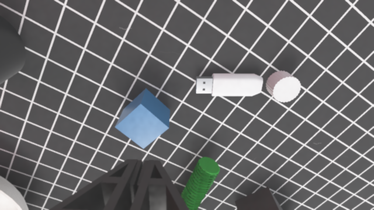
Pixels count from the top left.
How much is the distance from the block located at (144, 119) to the cap located at (283, 86)? 3.9 inches
Which object lies further away from the lens, the bolt located at (200, 182) or the cap located at (283, 86)? the bolt
What's the depth to the USB stick located at (229, 85)? 6.0 inches
